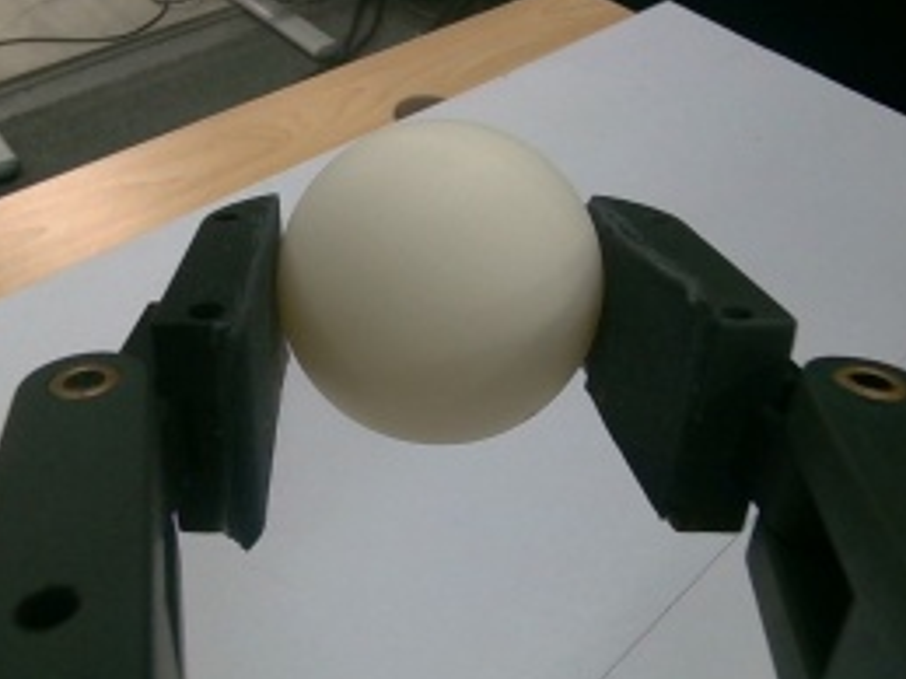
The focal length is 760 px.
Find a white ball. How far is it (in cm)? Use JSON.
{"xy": [442, 281], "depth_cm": 9.7}
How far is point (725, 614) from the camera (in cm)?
28.0
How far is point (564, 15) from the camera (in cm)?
63.9
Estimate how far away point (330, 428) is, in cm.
32.6
